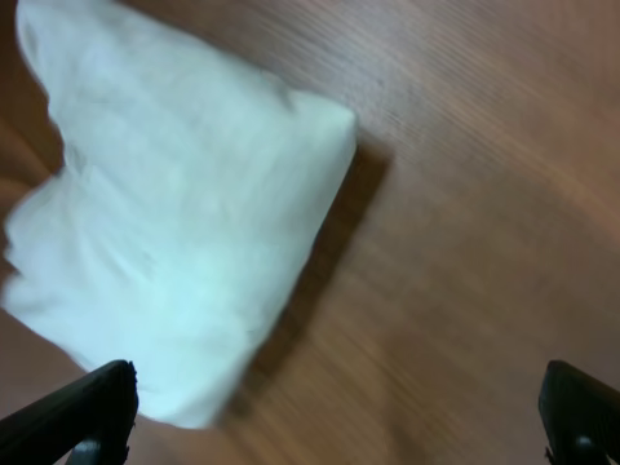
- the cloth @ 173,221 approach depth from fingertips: 0.102 m.
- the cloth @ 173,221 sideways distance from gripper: 0.076 m to the left.
